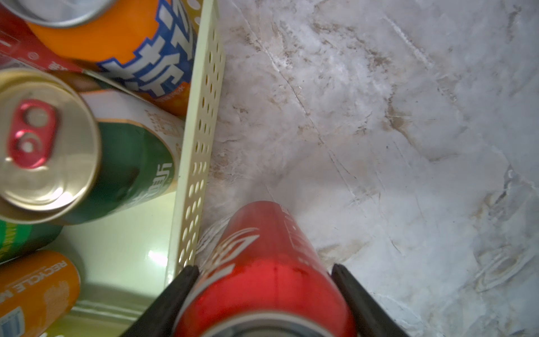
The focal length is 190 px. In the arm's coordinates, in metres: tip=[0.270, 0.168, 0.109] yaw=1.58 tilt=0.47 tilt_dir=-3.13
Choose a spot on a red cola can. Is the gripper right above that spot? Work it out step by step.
Red cola can: at (264, 289)
Spot straight below the gripper: (266, 222)
Error right in the picture ≈ -0.001 m
Error up in the picture ≈ 0.015 m (measured in the arm's xy plane; from this camera angle, the point appears below the landing spot)
Picture right, in the arm's axes = (cos(yaw), sin(yaw)) = (cos(1.58), sin(1.58)) = (-0.009, 1.000)
Picture up, in the arm's axes = (-sin(yaw), cos(yaw)) = (-1.000, -0.009)
Move = error right * picture right + error up * picture up = -0.001 * (-0.009, 1.000) + 0.015 * (-1.000, -0.009) = (-0.015, -0.001) m
Goal = tip + move = (0.270, 0.168) + (-0.015, -0.001) = (0.255, 0.167) m
Distance to move = sqrt((-0.015)^2 + (-0.001)^2) = 0.015 m
Lined up (within 0.02 m)? 0.015 < 0.02, so yes
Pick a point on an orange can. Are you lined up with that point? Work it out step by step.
Orange can: at (51, 284)
Spot straight below the gripper: (266, 222)
Error right in the picture ≈ -0.178 m
Error up in the picture ≈ -0.040 m
Picture right, in the arm's axes = (cos(yaw), sin(yaw)) = (cos(1.58), sin(1.58)) = (-0.009, 1.000)
Picture up, in the arm's axes = (-sin(yaw), cos(yaw)) = (-1.000, -0.009)
Move = error right * picture right + error up * picture up = -0.178 * (-0.009, 1.000) + (-0.040) * (-1.000, -0.009) = (0.042, -0.178) m
Goal = tip + move = (0.270, 0.168) + (0.042, -0.178) = (0.312, -0.010) m
Distance to move = sqrt(0.042^2 + (-0.178)^2) = 0.183 m
Lined up (within 0.02 m)? 0.183 >= 0.02, so no
